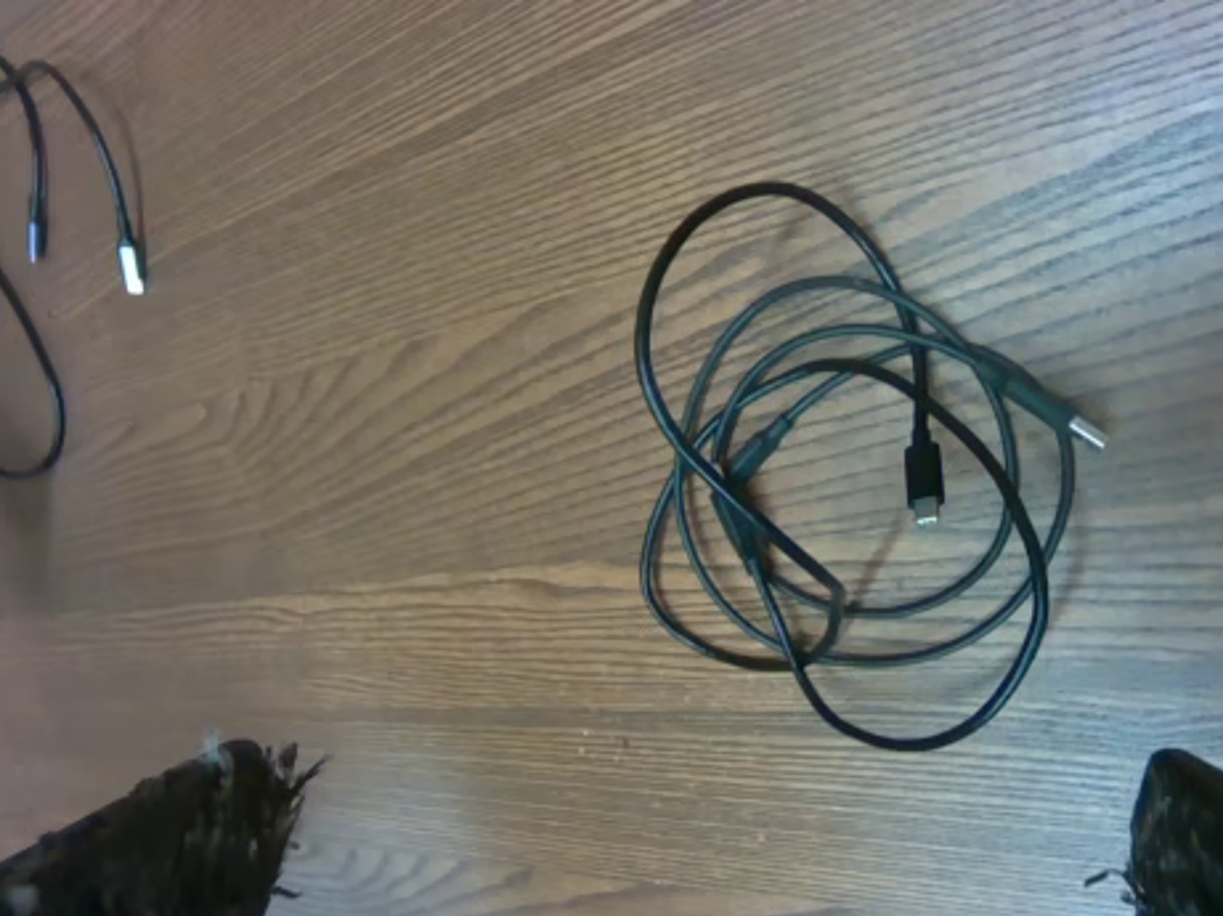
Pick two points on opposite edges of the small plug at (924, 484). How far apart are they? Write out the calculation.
Physical size ~ 3.2 cm
Edge pixels: (924, 436), (924, 527)
Apparent size = 527 - 436 = 91 px
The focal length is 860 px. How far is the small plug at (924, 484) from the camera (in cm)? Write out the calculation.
Depth = focal length * physical size / apparent size = 860 * 3.2 / 91 = 30.2 cm
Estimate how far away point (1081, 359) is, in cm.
28.9
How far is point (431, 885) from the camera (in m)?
0.500
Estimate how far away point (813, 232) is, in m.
0.323
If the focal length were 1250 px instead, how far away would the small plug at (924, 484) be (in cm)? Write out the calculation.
Depth = focal length * physical size / apparent size = 1250 * 3.2 / 91 = 44.0 cm
